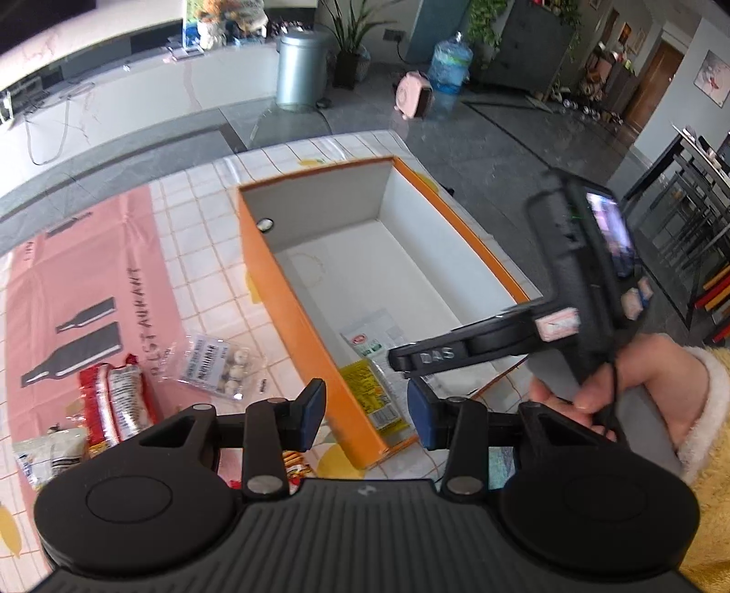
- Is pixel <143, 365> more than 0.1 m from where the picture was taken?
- yes
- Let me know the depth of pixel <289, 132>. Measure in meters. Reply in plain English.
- Seen from the camera, pixel <289, 132> lies at a depth of 1.337 m.
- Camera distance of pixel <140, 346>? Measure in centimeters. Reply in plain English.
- Pixel <140, 346> appears at a camera distance of 31.4 cm.
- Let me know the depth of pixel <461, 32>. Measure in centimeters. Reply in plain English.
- Pixel <461, 32> lies at roughly 170.4 cm from the camera.
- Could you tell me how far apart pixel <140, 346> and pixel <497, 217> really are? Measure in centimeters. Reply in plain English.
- Pixel <497, 217> lies at a distance from pixel <140, 346> of about 131.1 cm.
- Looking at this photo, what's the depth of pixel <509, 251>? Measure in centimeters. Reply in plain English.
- The range from the camera to pixel <509, 251> is 118.3 cm.
